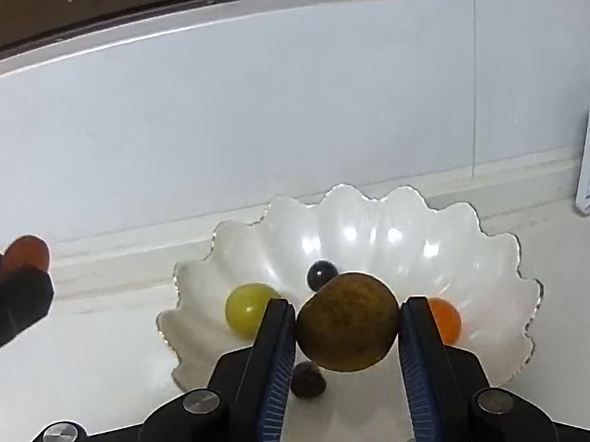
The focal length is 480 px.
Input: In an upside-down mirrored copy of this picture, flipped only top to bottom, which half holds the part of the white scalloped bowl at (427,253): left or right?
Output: Right.
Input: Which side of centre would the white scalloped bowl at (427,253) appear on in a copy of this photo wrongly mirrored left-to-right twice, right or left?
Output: Right.
